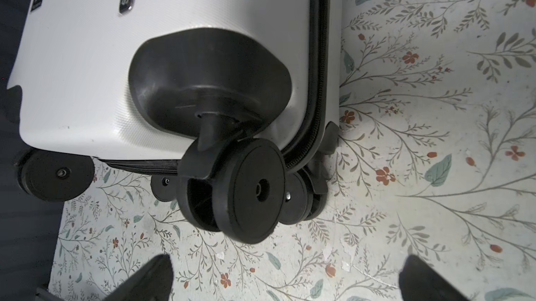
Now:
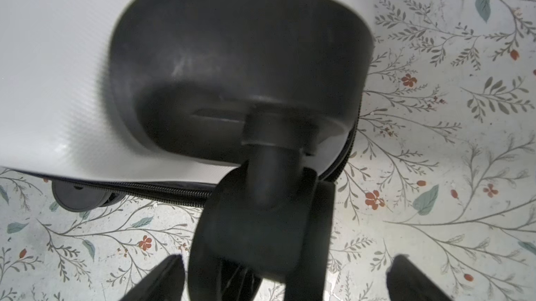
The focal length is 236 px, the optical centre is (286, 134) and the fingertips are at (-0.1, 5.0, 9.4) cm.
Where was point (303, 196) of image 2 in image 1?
[226, 139]
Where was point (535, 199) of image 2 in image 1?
out of view
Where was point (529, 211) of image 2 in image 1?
out of view
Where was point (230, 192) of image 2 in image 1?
[191, 147]
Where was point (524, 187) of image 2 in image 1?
out of view
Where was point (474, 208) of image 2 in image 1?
[495, 174]
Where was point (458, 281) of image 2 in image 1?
[484, 252]
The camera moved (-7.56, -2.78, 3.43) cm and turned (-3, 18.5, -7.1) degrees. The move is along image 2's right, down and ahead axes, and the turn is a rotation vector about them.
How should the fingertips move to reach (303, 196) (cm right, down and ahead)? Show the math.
In image 1: (226, 139)
Lens distortion: small
Without the rotation = (226, 139) rotated by (3, -18.5, 7.1) degrees = (135, 113)
Shift in x = 135 - 303 = -168 px
Pixels from centre = 135 - 286 = -151 px
Depth = (focal length * move right - pixels from centre * move ahead) / shift = (236 * (-7.56) - (-151) * 3.43) / (-168) = (-1784.16 - (-517.93)) / (-168) = -1266.23 / (-168) = 7.5 cm
Right of the camera: about 0.5 cm
Down from the camera: about 1.8 cm
Offset = (right, down, depth) - fingertips = (0.5, 1.8, 7.5) - (-0.1, 5.0, 9.4) = (0.6, -3.2, -1.9) cm
Would closing now pinch that exact spot? no
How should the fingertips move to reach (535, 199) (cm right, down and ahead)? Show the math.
In image 1: out of view, so can't triangulate
Estimated depth: about 22.2 cm
Right of the camera: about 23.6 cm
Down from the camera: about 5.7 cm
Offset = (right, down, depth) - fingertips = (23.6, 5.7, 22.2) - (-0.1, 5.0, 9.4) = (23.7, 0.7, 12.8) cm
Would closing now pinch that exact spot? no
